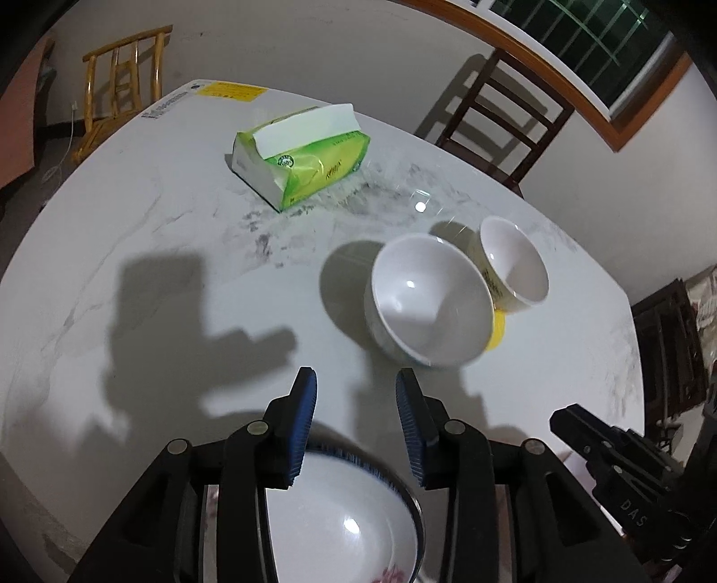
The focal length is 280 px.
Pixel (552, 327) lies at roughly thirty-three centimetres from the camera.
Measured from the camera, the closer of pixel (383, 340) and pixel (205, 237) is pixel (383, 340).
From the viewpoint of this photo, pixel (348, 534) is sixteen centimetres away.
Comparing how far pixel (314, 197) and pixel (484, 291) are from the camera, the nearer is pixel (484, 291).
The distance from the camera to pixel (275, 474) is six centimetres.
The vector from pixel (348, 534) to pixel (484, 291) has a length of twenty-three centimetres.
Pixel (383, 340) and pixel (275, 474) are fourteen centimetres apart.
